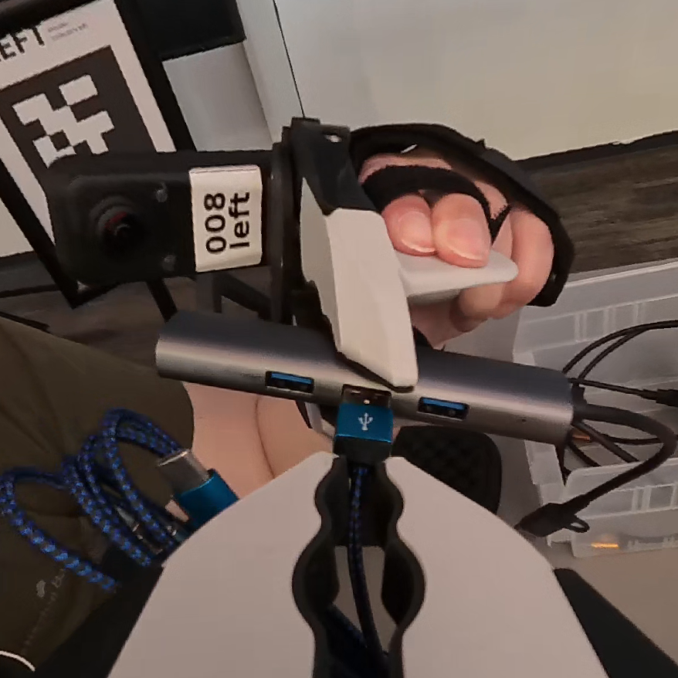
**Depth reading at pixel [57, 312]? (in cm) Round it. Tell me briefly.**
Estimated at 285 centimetres.

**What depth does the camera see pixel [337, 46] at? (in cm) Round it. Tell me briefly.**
Somewhere near 280 centimetres.

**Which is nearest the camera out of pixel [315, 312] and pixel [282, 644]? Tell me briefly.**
Should be pixel [282, 644].

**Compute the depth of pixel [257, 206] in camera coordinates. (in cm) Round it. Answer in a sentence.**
Its depth is about 28 centimetres.

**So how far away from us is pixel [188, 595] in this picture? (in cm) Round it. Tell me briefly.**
Maybe 8 centimetres.

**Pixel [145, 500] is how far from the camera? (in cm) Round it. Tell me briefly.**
Somewhere near 13 centimetres.

